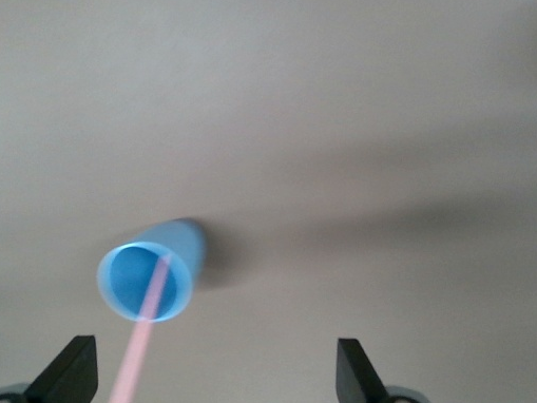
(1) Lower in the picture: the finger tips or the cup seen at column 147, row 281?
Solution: the finger tips
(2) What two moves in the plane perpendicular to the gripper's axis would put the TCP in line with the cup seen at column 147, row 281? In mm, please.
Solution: left by 94 mm, down by 59 mm
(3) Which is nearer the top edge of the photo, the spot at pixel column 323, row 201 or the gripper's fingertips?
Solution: the spot at pixel column 323, row 201
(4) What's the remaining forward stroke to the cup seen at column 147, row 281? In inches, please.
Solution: 10.5 in
